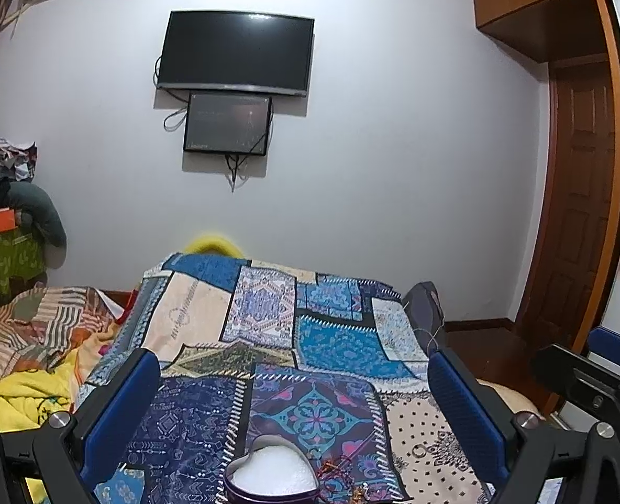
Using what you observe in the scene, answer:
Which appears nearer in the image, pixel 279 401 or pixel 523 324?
pixel 279 401

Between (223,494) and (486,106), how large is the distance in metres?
2.182

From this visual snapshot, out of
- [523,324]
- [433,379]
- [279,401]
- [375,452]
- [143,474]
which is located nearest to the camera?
[433,379]

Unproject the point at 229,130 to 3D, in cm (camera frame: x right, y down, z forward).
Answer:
(-36.8, -56.6, 139.0)

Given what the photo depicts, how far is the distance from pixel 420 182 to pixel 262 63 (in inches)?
41.03

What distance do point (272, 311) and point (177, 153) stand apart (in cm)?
104.5

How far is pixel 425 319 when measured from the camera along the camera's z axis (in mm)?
1619

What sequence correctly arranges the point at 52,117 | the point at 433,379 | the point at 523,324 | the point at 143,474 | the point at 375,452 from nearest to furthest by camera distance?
the point at 433,379, the point at 143,474, the point at 375,452, the point at 52,117, the point at 523,324

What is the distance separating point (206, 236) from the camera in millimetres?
1567

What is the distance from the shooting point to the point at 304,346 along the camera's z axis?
0.731m

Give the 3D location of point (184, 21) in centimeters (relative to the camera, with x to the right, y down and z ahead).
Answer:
(-59.8, -114.6, 119.7)

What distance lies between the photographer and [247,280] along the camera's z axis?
904 mm

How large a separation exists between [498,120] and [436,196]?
28.38 inches

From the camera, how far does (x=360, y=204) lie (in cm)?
167.0

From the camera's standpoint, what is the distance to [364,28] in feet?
4.672

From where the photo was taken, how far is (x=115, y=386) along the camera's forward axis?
0.080 m

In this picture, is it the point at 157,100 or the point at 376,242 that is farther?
the point at 376,242

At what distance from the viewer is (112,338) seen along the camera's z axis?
65.8 cm

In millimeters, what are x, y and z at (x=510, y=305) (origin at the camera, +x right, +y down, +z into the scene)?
(1536, 396, 2086)

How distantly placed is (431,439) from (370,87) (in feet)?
5.269

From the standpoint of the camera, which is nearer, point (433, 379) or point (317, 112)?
point (433, 379)

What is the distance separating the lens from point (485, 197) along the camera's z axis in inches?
70.88

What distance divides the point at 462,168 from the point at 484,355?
116.5 cm
